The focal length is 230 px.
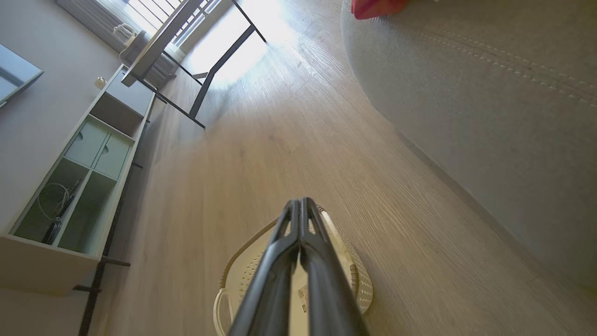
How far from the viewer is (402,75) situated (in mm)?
280

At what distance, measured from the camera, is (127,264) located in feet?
3.819

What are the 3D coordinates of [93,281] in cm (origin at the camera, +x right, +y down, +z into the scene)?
(-117.4, 65.4, 128.6)

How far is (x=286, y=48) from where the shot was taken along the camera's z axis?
1280 mm

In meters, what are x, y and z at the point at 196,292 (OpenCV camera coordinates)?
(-0.341, 0.423, 0.777)

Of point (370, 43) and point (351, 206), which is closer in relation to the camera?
point (370, 43)

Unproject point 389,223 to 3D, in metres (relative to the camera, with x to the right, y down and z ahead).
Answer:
(0.201, 0.122, 0.505)

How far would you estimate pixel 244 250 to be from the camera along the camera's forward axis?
19.84 inches

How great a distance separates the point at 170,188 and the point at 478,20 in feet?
4.732

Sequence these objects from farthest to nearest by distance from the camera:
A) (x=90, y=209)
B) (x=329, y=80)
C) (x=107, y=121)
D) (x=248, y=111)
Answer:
1. (x=107, y=121)
2. (x=90, y=209)
3. (x=248, y=111)
4. (x=329, y=80)

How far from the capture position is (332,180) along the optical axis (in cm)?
65.3

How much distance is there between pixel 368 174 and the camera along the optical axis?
0.593 m

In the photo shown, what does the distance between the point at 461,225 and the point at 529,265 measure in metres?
0.107

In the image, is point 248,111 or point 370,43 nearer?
point 370,43

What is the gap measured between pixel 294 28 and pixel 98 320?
73.79 inches

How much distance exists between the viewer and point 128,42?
2.502 metres

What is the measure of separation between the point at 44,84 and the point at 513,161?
2.745 m

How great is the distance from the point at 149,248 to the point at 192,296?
1.684ft

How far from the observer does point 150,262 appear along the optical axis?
3.483ft

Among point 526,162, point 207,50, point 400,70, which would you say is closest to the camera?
point 526,162

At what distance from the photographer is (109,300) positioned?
1.138 m

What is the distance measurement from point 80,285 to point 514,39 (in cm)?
185.2

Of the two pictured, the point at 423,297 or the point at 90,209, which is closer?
the point at 423,297
